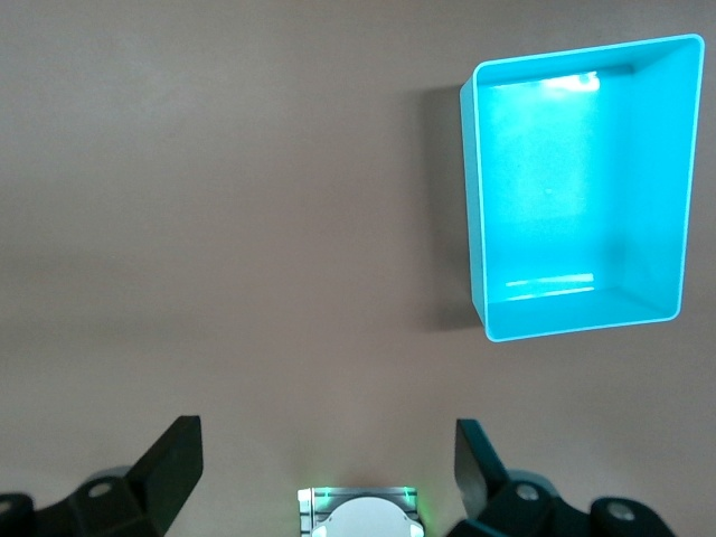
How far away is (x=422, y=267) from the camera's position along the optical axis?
612mm

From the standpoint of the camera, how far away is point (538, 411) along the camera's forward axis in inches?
26.78

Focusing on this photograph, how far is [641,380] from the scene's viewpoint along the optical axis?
668 millimetres

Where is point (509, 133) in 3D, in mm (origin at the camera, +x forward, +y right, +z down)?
(563, 194, -178)

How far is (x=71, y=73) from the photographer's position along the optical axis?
53.5 cm

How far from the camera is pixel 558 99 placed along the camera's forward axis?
1.809ft

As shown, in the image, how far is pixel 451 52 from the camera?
53.5 cm

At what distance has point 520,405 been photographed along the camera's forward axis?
0.677 meters

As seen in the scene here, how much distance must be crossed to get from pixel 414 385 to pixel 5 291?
2.002ft

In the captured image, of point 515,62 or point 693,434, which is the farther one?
point 693,434

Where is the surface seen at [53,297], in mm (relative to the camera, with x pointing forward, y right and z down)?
(615, -441, 38)

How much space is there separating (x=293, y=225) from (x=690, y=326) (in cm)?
60.7

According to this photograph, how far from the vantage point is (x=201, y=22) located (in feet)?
1.711

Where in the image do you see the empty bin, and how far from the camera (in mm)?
(477, 224), 526 mm

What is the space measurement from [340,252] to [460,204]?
0.578 ft

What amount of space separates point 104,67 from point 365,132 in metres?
0.334

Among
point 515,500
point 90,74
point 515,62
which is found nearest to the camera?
point 515,500

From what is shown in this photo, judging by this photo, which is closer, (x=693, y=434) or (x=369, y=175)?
(x=369, y=175)
